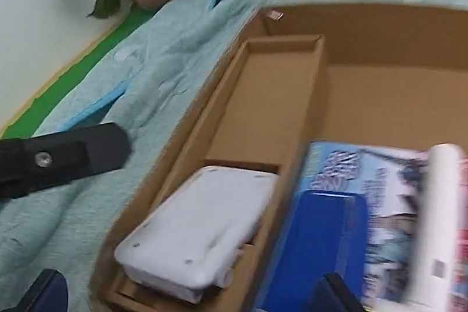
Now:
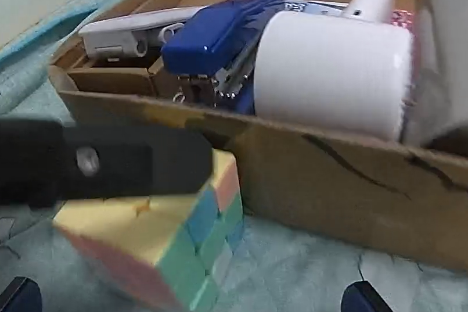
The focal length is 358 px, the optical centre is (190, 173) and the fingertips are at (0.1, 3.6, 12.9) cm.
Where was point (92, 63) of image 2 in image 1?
[135, 287]
